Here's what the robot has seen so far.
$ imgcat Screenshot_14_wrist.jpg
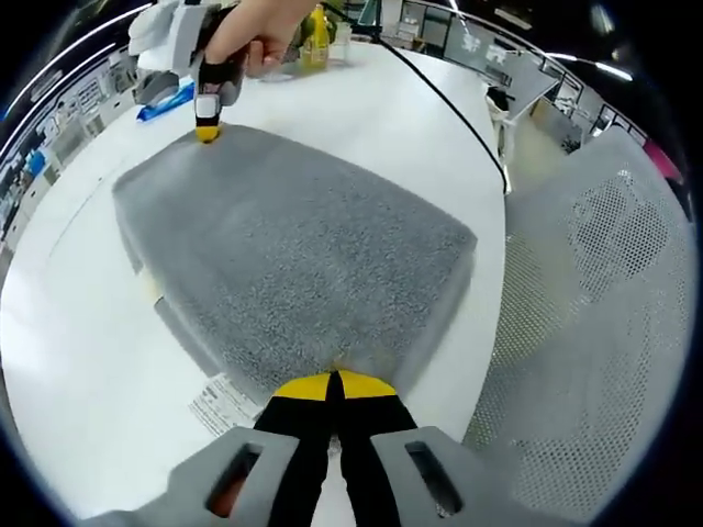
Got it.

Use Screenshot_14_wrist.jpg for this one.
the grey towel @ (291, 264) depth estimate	13.8 centimeters
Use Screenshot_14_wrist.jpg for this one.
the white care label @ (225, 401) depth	10.7 centimeters
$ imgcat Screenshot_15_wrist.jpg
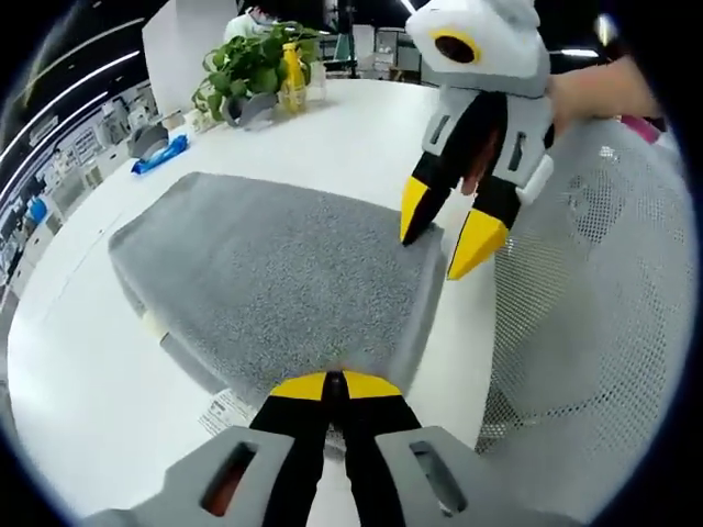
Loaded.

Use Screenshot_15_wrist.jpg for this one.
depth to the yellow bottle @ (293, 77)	42.9 centimeters
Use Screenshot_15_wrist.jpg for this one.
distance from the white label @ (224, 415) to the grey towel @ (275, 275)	10.3 centimeters
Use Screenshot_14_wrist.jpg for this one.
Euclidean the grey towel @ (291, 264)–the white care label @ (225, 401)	9.4 centimeters
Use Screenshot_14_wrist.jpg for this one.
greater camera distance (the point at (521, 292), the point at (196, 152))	The point at (196, 152)
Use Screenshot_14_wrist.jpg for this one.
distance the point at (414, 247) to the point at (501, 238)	11.5 centimeters
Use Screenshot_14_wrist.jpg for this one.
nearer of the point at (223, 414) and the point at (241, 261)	The point at (223, 414)
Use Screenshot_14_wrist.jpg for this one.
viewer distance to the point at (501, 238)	18.7 centimeters
